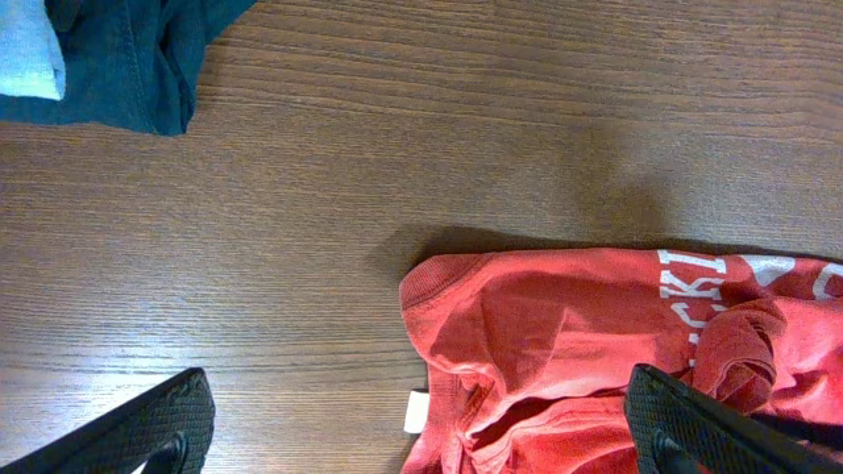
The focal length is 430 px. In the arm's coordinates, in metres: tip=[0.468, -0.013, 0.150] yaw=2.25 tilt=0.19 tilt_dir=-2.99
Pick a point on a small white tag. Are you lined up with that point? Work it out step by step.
Small white tag: at (419, 396)
Spot straight below the gripper: (395, 216)
Gap right in the picture ≈ 0.015 m
Gap up in the picture ≈ -0.126 m
Picture right, in the arm's axes = (cos(yaw), sin(yaw)) = (cos(2.25), sin(2.25)) = (-0.628, 0.778)
Picture up, in the arm's axes = (-sin(yaw), cos(yaw)) = (-0.778, -0.628)
Move = gap right × picture right + gap up × picture up = 0.015 × (-0.628, 0.778) + (-0.126) × (-0.778, -0.628) = (0.089, 0.091) m
Goal = tip + move = (0.468, -0.013) + (0.089, 0.091) = (0.557, 0.078) m
Length of the move = √(0.089² + 0.091²) = 0.127 m
Lined up (within 0.02 m)? 0.127 ≥ 0.02, so no
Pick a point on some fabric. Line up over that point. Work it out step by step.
Fabric: at (536, 323)
Spot straight below the gripper: (395, 216)
Gap right in the picture ≈ 0.077 m
Gap up in the picture ≈ -0.056 m
Picture right, in the arm's axes = (cos(yaw), sin(yaw)) = (cos(2.25), sin(2.25)) = (-0.628, 0.778)
Picture up, in the arm's axes = (-sin(yaw), cos(yaw)) = (-0.778, -0.628)
Move = gap right × picture right + gap up × picture up = 0.077 × (-0.628, 0.778) + (-0.056) × (-0.778, -0.628) = (-0.005, 0.095) m
Goal = tip + move = (0.468, -0.013) + (-0.005, 0.095) = (0.463, 0.082) m
Length of the move = √((-0.005)² + 0.095²) = 0.095 m
Lined up before the move (within 0.02 m)? 0.095 ≥ 0.02, so no
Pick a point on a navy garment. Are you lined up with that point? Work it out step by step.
Navy garment: at (133, 41)
Spot straight below the gripper: (395, 216)
Gap right in the picture ≈ -0.107 m
Gap up in the picture ≈ 0.085 m
Picture right, in the arm's axes = (cos(yaw), sin(yaw)) = (cos(2.25), sin(2.25)) = (-0.628, 0.778)
Picture up, in the arm's axes = (-sin(yaw), cos(yaw)) = (-0.778, -0.628)
Move = gap right × picture right + gap up × picture up = -0.107 × (-0.628, 0.778) + 0.085 × (-0.778, -0.628) = (0.001, -0.137) m
Goal = tip + move = (0.468, -0.013) + (0.001, -0.137) = (0.469, -0.150) m
Length of the move = √(0.001² + (-0.137)²) = 0.137 m
Lined up (within 0.02 m)? 0.137 ≥ 0.02, so no
